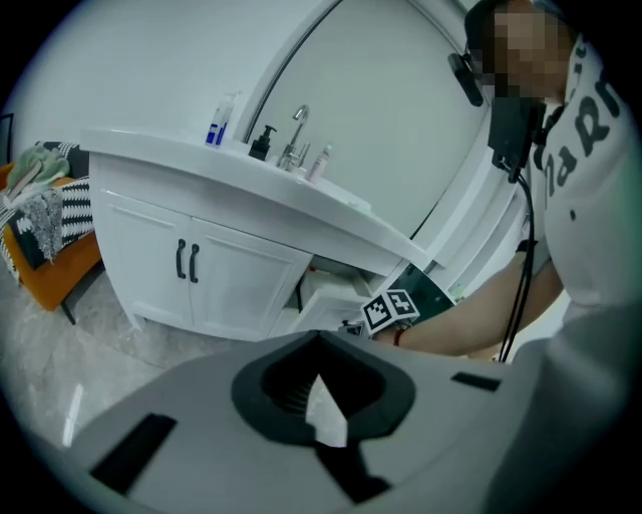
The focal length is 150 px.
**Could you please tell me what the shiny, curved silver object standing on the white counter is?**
It is a faucet.

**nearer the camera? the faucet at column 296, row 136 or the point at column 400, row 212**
Closer: the faucet at column 296, row 136

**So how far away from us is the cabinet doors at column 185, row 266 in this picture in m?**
Close to 0.308 meters.

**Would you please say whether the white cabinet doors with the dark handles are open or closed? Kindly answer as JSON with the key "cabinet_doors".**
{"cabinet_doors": "closed"}

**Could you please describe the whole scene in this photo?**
A white vanity with a sink area, a few bottles and a large mirror stands against a pale wall. A person in a white top with dark lettering is at the right, reaching down beside a cube with black-and-white markers. At the left, an orange seat is covered with patterned and plain fabrics on a shiny tiled floor.

